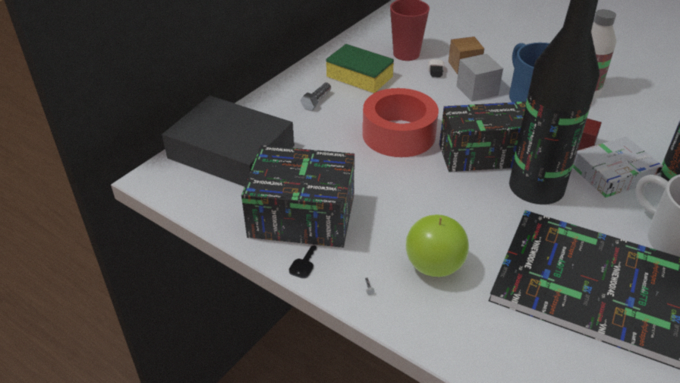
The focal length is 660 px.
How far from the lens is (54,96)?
0.883 m

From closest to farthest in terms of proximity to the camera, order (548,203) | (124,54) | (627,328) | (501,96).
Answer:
1. (627,328)
2. (548,203)
3. (124,54)
4. (501,96)

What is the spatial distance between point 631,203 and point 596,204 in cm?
4.8

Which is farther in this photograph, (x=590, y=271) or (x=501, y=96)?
(x=501, y=96)

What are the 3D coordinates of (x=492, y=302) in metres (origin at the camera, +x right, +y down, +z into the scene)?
(0.176, 0.127, 0.763)

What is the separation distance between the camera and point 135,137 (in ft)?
3.389

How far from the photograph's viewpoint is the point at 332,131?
1.016 meters

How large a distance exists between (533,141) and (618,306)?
0.223m

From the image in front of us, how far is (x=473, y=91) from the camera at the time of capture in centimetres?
106.2

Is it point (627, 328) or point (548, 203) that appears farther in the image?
point (548, 203)

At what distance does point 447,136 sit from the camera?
3.060ft

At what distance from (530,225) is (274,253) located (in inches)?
12.78

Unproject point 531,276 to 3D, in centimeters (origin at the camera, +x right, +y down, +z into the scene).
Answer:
(22.4, 9.9, 77.6)

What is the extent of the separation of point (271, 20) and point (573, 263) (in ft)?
2.262

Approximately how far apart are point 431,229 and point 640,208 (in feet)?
1.054

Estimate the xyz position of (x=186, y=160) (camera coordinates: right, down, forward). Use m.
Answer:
(-0.219, -0.044, 0.946)

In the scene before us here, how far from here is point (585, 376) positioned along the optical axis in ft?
2.265

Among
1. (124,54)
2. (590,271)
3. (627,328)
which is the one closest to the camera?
(627,328)

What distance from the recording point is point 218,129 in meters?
0.943

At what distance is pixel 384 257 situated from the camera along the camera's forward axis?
818 millimetres

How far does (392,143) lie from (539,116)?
0.726 ft

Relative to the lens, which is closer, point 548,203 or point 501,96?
point 548,203

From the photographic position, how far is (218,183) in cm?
92.4
